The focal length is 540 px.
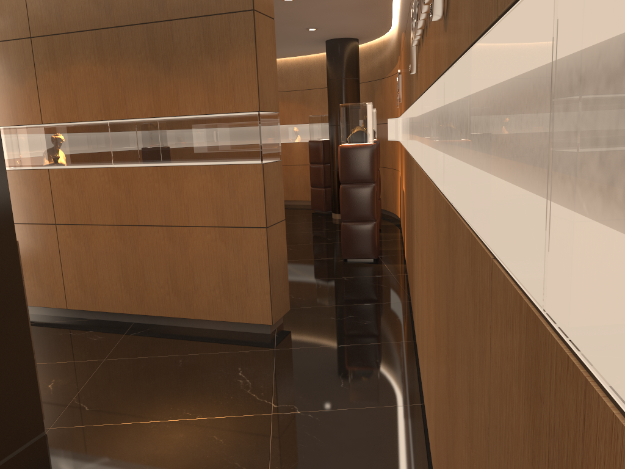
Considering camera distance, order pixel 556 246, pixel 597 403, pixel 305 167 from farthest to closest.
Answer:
pixel 305 167, pixel 556 246, pixel 597 403

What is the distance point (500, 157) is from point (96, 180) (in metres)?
4.53

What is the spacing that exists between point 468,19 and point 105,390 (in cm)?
344

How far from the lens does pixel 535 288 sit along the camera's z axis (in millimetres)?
700

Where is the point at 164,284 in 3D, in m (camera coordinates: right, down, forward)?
(-1.31, 0.45, 4.81)

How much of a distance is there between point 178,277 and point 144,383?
1.17m

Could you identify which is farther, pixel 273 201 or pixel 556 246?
pixel 273 201

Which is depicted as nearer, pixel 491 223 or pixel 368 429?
pixel 491 223

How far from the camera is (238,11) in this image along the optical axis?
4115 millimetres

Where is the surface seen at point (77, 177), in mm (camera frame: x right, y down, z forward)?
(-2124, -515, 4886)

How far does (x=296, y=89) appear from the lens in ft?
40.0

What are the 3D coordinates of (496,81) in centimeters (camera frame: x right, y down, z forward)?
(32, -26, 93)

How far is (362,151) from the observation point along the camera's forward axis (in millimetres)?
6721

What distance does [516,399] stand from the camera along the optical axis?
2.61 ft

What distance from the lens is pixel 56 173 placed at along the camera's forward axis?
4.95m

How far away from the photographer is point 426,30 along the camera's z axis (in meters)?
2.50

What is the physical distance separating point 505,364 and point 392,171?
939 cm

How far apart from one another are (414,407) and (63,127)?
3.81m

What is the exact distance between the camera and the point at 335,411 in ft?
10.8

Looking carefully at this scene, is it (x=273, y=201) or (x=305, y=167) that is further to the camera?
(x=305, y=167)

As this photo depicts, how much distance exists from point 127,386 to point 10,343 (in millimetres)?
2614

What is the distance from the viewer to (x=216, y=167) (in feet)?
14.5

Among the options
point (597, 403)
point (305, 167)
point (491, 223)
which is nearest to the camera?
point (597, 403)
